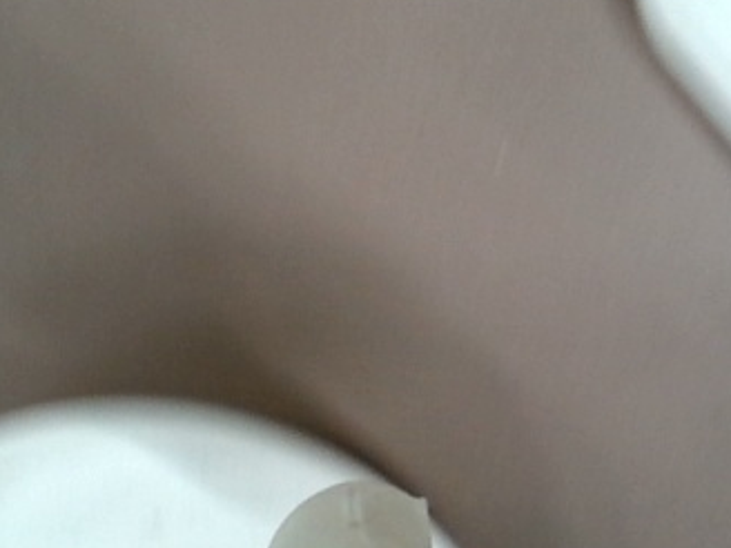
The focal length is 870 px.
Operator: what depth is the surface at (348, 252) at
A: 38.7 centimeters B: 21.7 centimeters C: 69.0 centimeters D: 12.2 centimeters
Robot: B
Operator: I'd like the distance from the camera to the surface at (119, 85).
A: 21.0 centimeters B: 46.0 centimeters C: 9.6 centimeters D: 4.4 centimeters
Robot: A
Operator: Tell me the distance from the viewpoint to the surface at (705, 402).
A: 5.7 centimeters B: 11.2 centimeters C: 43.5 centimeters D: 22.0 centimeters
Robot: D
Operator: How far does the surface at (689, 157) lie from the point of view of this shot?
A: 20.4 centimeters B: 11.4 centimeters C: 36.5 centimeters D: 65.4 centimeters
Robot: A
